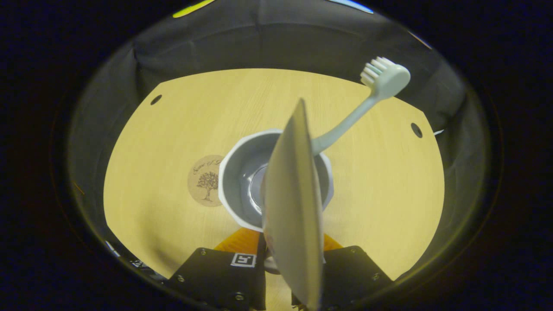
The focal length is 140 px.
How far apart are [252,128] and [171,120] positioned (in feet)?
0.71

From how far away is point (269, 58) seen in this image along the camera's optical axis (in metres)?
0.34

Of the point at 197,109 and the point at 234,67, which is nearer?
the point at 197,109

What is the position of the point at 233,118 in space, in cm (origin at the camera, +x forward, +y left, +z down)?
(24.1, 8.2, -8.7)

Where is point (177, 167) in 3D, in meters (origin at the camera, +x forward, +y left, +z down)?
(0.202, 0.182, 0.017)

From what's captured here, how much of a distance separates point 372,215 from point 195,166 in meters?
0.30

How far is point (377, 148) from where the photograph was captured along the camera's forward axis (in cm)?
20.9

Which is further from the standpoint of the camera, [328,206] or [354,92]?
[354,92]

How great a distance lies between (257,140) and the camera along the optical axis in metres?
0.10

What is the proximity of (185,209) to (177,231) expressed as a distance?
5.5cm

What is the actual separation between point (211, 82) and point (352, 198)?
0.45 meters

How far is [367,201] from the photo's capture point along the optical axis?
6.86 inches

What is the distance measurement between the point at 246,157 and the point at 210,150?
0.14 meters

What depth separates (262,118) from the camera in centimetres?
24.0

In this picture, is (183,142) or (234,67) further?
(234,67)

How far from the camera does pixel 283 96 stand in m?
0.26

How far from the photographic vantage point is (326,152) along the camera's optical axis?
8.28 inches

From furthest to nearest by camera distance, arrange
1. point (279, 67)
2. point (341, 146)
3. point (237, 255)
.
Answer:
1. point (279, 67)
2. point (341, 146)
3. point (237, 255)

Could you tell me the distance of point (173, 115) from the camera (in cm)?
25.4

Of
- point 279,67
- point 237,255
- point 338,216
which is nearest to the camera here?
point 237,255

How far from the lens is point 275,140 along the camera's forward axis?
0.10 metres

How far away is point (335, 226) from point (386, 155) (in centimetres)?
17.5

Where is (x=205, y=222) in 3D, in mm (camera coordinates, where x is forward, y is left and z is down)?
(169, 110, 110)
